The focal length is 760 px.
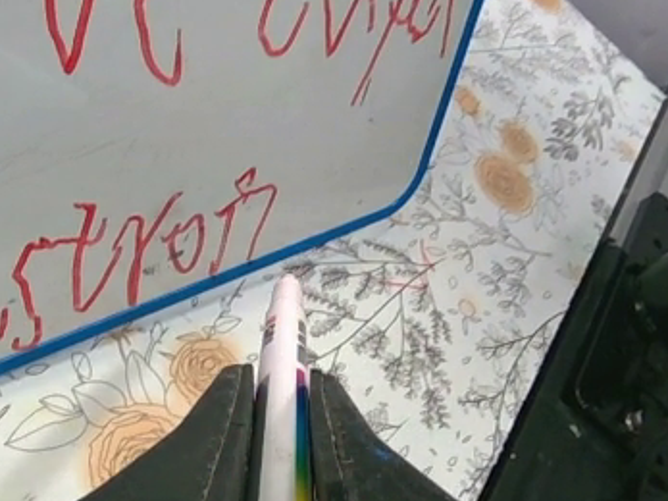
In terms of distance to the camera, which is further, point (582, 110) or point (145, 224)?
point (582, 110)

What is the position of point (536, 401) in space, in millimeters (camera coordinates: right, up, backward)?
(92, -69, -347)

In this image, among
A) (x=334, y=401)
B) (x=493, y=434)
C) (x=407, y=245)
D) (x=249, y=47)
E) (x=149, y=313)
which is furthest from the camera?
(x=407, y=245)

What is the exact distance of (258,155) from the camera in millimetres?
253

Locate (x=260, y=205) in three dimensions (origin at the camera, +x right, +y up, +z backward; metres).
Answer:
(-0.026, 0.016, -0.272)

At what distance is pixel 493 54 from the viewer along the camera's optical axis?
484 millimetres

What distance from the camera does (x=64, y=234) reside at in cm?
20.9

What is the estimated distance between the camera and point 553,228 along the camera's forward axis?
42.1cm

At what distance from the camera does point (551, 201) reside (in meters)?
0.434

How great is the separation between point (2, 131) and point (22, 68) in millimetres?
16

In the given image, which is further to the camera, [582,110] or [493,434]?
[582,110]

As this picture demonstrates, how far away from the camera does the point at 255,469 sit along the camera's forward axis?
0.111 m

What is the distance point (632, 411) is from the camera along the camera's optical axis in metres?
0.364

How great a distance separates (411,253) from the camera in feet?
1.155

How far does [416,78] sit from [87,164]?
0.477 feet

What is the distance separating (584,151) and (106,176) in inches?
13.82

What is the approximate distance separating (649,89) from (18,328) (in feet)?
1.653

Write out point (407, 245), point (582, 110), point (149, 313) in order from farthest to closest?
point (582, 110) > point (407, 245) > point (149, 313)

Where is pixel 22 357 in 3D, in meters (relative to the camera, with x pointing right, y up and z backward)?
(-0.097, -0.033, -0.228)

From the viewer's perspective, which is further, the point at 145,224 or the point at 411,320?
the point at 411,320

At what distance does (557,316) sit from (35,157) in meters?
0.276

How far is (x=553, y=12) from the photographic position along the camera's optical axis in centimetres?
55.7

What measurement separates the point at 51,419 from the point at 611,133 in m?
0.411
